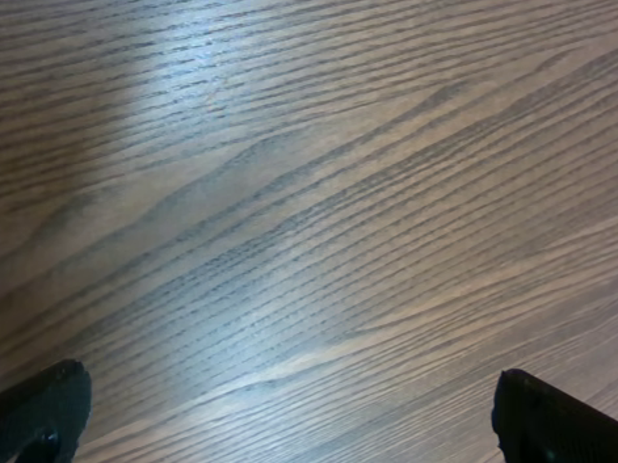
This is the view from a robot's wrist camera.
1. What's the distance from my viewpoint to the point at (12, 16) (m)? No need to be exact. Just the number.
0.15
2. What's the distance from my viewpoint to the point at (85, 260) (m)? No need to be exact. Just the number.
0.18
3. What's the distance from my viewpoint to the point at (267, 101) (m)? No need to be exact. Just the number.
0.19
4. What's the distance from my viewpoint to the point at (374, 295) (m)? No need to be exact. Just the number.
0.24
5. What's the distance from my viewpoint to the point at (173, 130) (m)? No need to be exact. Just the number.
0.18
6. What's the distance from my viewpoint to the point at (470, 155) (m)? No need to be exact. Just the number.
0.24
